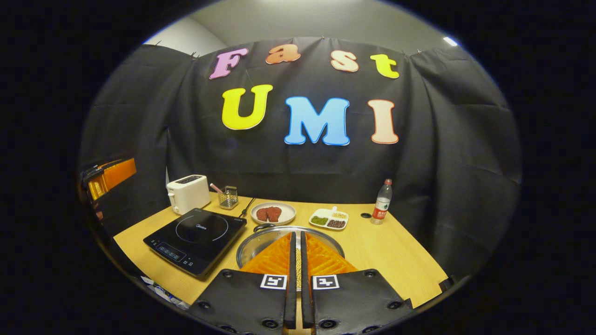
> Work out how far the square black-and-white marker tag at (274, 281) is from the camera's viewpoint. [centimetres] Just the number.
6.2
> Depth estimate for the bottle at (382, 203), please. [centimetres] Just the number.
55.2
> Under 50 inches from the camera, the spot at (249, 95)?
yes
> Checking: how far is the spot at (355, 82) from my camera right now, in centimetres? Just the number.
68.5
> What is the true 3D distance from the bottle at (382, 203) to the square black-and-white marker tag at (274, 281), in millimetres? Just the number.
618
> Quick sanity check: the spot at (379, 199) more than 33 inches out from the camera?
no
